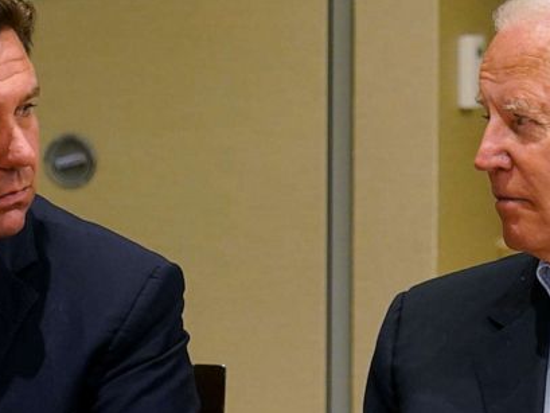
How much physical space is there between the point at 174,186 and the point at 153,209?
0.06 metres

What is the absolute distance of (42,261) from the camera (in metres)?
2.21

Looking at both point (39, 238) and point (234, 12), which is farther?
point (234, 12)

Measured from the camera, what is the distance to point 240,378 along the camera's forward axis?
3.22 m

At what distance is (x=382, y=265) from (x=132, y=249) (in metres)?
0.93

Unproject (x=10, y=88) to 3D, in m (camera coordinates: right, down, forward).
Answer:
(-0.33, -0.15, 2.17)

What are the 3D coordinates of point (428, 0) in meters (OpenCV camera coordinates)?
(0.27, -0.36, 3.06)

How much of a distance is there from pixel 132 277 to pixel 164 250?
103 centimetres

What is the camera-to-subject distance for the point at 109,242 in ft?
7.44

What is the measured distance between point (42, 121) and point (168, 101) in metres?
0.25

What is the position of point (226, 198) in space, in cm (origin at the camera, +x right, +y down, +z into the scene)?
(-9, -1, 321)

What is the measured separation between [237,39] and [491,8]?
52 centimetres

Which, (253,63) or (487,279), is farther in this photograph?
(253,63)

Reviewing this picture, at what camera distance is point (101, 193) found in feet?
10.7

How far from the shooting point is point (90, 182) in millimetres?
3264

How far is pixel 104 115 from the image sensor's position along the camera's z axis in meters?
3.25

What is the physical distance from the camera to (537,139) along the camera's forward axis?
6.59 ft

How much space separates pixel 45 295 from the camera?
2176 millimetres

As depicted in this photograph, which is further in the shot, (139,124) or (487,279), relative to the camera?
(139,124)

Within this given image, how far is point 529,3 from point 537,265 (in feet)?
1.03

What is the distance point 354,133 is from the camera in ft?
10.3
